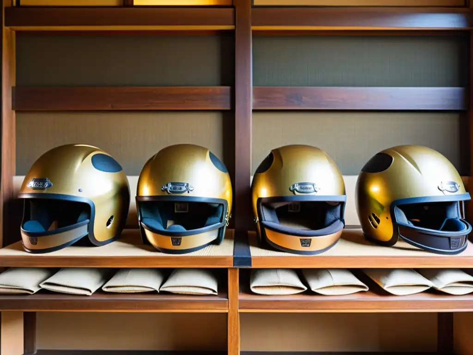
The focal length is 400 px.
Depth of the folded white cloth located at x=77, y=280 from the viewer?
102.0 cm or so.
